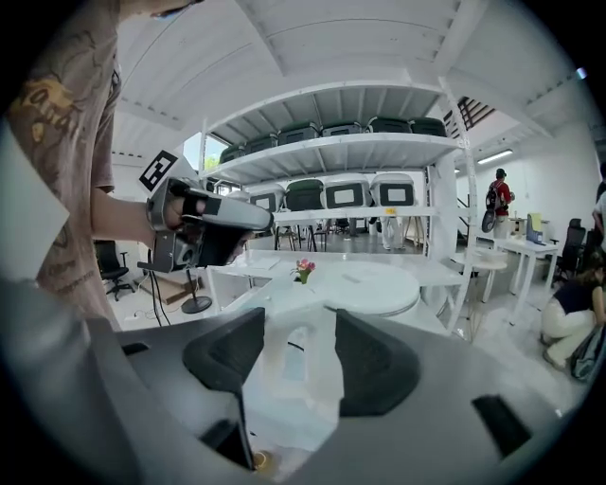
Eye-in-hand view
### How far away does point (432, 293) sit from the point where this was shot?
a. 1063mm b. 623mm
a

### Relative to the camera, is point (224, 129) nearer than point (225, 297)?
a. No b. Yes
b

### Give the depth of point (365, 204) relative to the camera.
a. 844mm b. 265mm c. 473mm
a

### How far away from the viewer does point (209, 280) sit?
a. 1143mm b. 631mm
a

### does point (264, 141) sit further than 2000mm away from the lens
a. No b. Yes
a

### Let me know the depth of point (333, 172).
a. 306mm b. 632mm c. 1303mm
c

